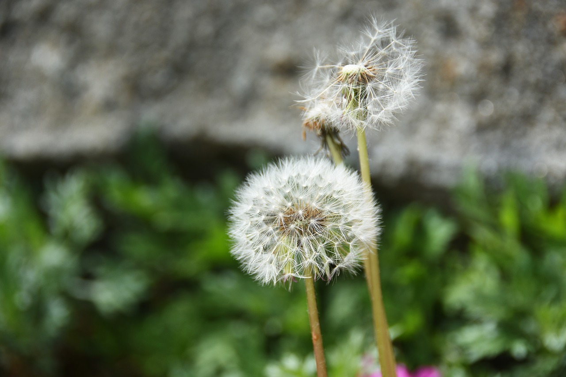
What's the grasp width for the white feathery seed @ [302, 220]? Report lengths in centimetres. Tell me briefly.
Just about 4.4 centimeters.
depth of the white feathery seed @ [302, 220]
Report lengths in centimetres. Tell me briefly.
20.5 centimeters from the camera.
